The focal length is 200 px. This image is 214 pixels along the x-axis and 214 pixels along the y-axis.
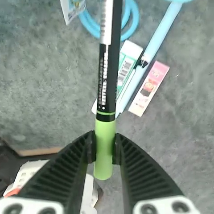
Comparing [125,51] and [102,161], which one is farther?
[125,51]

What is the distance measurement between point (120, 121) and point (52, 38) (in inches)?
4.43

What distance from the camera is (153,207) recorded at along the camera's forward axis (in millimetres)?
73

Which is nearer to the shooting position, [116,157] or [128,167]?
[128,167]

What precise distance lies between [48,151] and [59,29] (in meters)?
0.14

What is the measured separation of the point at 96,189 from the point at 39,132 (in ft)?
0.32

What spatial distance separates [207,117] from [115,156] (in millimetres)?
151

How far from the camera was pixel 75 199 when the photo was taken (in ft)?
0.28

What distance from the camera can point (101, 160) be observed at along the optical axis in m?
0.13

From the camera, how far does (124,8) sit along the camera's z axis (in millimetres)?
193

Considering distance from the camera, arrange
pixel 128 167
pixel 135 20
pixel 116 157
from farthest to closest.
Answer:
pixel 135 20
pixel 116 157
pixel 128 167

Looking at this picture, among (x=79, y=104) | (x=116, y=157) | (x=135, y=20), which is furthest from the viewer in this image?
(x=79, y=104)

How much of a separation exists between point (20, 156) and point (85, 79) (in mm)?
124

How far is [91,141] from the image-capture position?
0.395 ft

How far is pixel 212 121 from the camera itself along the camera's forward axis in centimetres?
22.8

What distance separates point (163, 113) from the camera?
0.742 ft

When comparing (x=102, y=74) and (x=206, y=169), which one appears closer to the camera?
(x=102, y=74)

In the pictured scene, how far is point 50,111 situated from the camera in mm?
229

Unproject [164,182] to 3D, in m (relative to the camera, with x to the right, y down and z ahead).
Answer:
(0.025, 0.033, 0.088)

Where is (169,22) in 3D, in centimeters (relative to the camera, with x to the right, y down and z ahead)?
(6.1, -8.3, 19.5)

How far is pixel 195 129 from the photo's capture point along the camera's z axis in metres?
0.23

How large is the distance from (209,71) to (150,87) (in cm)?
6.7

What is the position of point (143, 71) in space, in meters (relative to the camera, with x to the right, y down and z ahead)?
(0.039, -0.038, 0.210)
